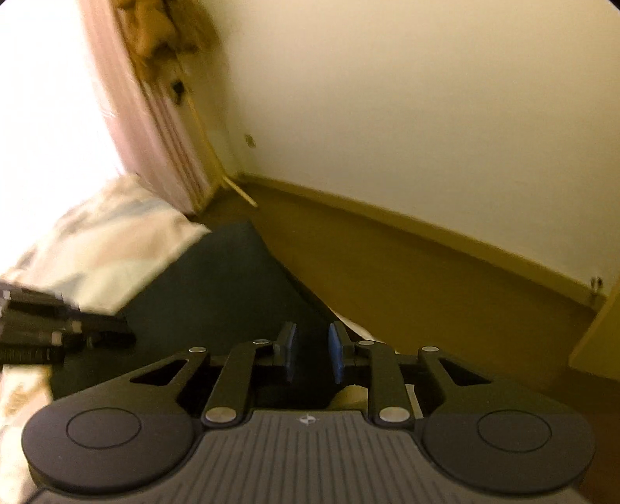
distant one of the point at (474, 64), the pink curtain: the pink curtain
